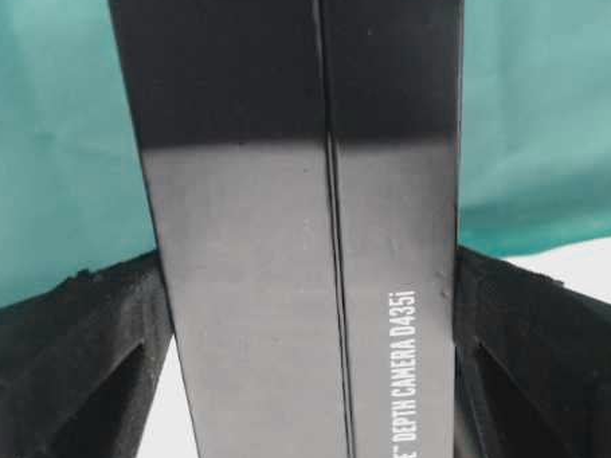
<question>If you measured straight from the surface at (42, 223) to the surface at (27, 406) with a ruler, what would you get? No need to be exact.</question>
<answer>42 centimeters</answer>
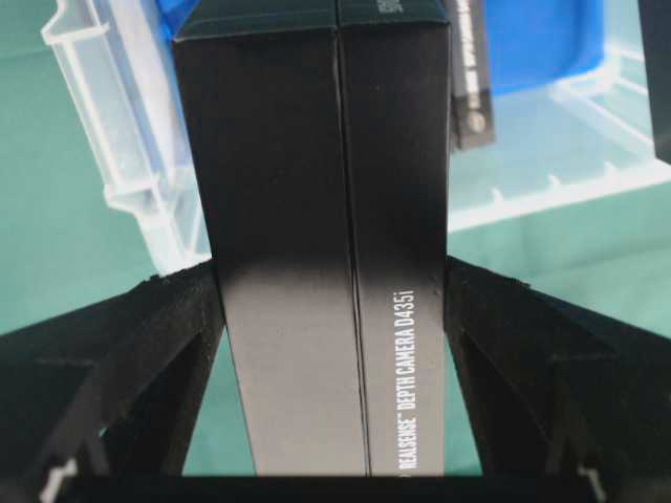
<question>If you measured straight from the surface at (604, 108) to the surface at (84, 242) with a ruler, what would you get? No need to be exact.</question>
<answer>36 centimeters</answer>
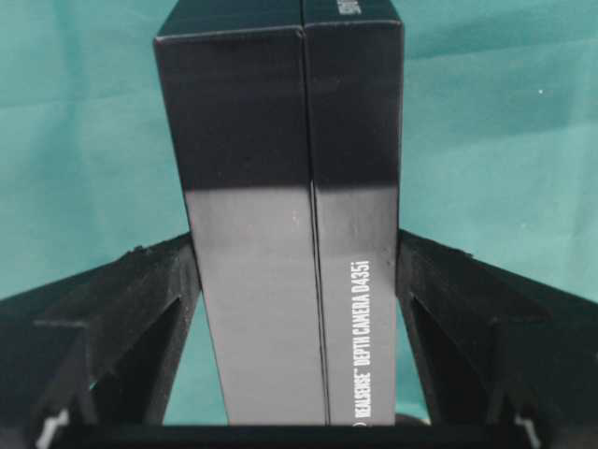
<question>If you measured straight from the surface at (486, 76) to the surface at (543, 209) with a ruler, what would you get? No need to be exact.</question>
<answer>9 centimeters</answer>
